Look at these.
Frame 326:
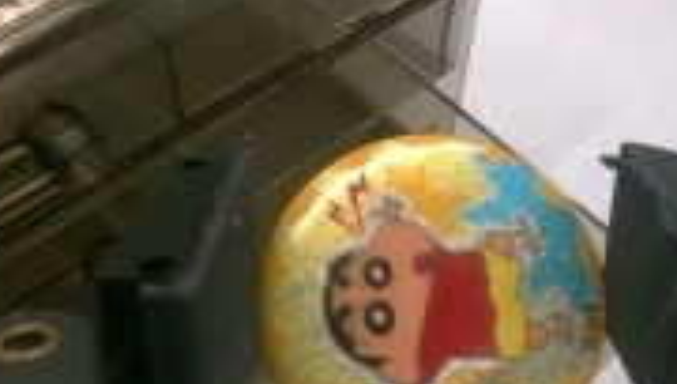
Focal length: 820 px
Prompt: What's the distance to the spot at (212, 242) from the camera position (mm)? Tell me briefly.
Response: 88 mm from the camera.

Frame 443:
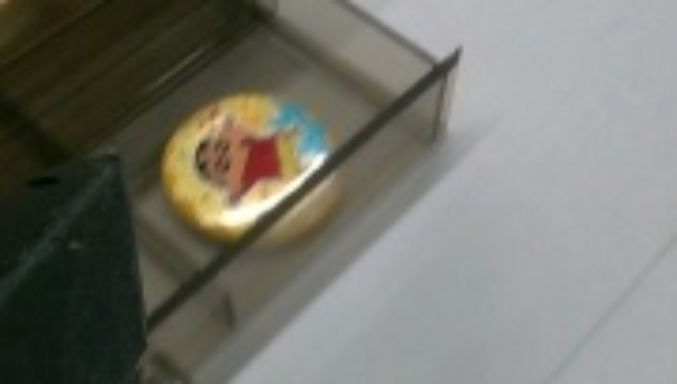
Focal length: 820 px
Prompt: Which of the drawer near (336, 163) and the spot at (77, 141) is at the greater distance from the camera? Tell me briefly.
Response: The spot at (77, 141).

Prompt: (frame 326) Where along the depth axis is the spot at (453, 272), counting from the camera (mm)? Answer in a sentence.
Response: Its depth is about 102 mm.

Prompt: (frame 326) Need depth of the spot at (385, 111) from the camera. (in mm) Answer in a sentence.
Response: The camera is 196 mm from the spot at (385, 111).

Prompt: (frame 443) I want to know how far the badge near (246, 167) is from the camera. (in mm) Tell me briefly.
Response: Around 202 mm.

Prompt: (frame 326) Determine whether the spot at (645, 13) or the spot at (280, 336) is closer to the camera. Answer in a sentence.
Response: The spot at (280, 336) is closer.

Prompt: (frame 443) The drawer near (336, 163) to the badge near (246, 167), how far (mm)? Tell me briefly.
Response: Straight line: 30 mm.

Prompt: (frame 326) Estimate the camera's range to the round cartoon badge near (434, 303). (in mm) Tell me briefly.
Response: Looks like 102 mm.

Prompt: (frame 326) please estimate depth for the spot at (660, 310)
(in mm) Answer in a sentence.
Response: It's 95 mm away.

